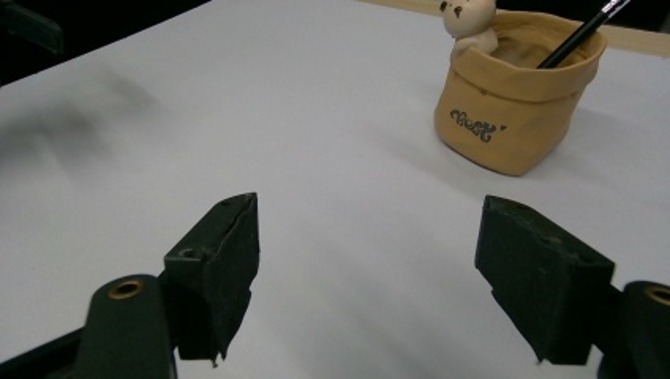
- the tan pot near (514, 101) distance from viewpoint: 189 mm
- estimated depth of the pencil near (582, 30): 189 mm
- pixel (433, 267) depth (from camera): 190 mm
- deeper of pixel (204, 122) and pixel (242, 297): pixel (204, 122)
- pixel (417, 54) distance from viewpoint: 354 mm
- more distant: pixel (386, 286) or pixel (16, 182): pixel (16, 182)
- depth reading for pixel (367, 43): 388 mm
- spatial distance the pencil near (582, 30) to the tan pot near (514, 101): 55 mm
